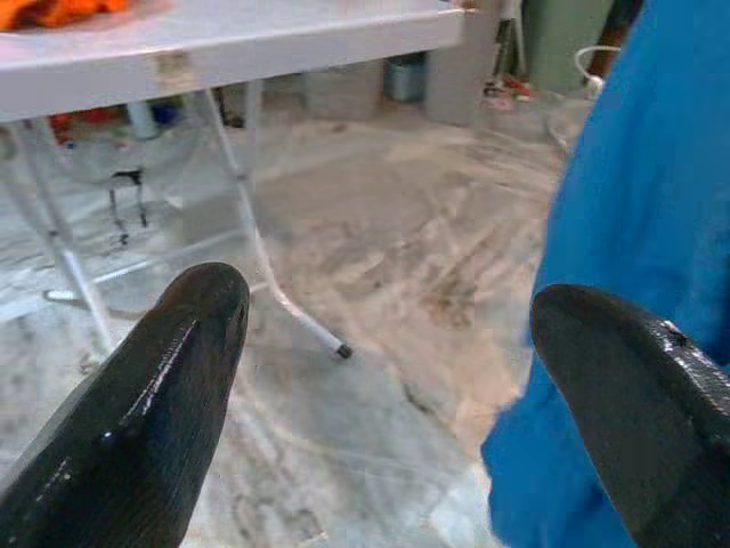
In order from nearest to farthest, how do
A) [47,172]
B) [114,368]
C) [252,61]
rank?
1. [114,368]
2. [252,61]
3. [47,172]

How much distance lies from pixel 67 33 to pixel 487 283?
1.043 metres

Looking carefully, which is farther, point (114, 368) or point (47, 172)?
point (47, 172)

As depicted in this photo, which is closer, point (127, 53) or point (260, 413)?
point (127, 53)

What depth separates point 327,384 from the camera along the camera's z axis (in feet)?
3.284

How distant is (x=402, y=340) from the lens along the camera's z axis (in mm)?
1095

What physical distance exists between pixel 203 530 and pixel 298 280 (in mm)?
618

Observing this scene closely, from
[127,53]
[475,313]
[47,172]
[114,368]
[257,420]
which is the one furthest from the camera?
[475,313]

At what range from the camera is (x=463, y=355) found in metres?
1.065

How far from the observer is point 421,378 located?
3.332 ft

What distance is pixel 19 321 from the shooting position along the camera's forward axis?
1.126 meters

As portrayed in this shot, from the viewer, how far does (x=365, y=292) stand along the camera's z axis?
3.977ft

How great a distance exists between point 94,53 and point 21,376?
0.910 m

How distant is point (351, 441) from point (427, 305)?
40.9cm

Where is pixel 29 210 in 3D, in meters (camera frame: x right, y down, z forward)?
(-0.556, -0.099, 0.758)

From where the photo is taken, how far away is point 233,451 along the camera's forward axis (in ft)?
2.934

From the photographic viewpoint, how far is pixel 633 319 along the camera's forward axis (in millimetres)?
77

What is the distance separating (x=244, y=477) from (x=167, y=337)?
2.940ft

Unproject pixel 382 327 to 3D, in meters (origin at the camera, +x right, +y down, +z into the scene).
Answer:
(0.029, 0.133, 1.125)

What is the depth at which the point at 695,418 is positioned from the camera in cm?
6.1

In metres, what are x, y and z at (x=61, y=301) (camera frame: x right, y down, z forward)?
(-0.783, 0.077, 1.176)

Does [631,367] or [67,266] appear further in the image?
[67,266]

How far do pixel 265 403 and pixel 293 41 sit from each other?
28.12 inches
